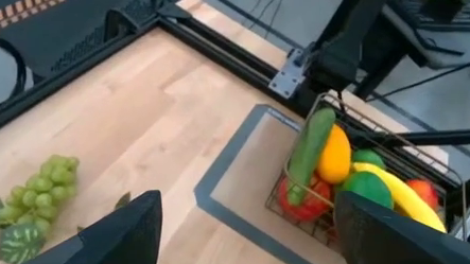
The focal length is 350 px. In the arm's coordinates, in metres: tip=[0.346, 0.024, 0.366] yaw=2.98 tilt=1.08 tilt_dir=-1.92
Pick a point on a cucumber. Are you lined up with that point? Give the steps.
Cucumber: pixel (303, 160)
Going straight down, the gripper lands: below the image
Offset right in the image ≈ 0.208 m
Offset up in the image ≈ 0.248 m
Image right, in the arm's axes = (cos(yaw), sin(yaw)) = (cos(2.98), sin(2.98)) = (-0.987, 0.161)
Image up, in the arm's axes = (-sin(yaw), cos(yaw)) = (-0.161, -0.987)
Move = offset right * image right + offset up * image up = 0.208 * (-0.987, 0.161) + 0.248 * (-0.161, -0.987) = (-0.245, -0.211) m
Goal = tip + move = (0.346, 0.024) + (-0.245, -0.211) = (0.101, -0.187) m
Distance to move = sqrt((-0.245)^2 + (-0.211)^2) = 0.323 m
Lined up (within 0.02 m)? 0.323 >= 0.02, so no
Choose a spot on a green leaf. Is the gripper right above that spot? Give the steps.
Green leaf: pixel (20, 239)
Going straight down, the gripper lands: below the image
Offset right in the image ≈ -0.132 m
Offset up in the image ≈ 0.112 m
Image right, in the arm's axes = (cos(yaw), sin(yaw)) = (cos(2.98), sin(2.98)) = (-0.987, 0.161)
Image up, in the arm's axes = (-sin(yaw), cos(yaw)) = (-0.161, -0.987)
Move = offset right * image right + offset up * image up = -0.132 * (-0.987, 0.161) + 0.112 * (-0.161, -0.987) = (0.112, -0.132) m
Goal = tip + move = (0.346, 0.024) + (0.112, -0.132) = (0.458, -0.108) m
Distance to move = sqrt(0.112^2 + (-0.132)^2) = 0.173 m
Lined up (within 0.02 m)? 0.173 >= 0.02, so no
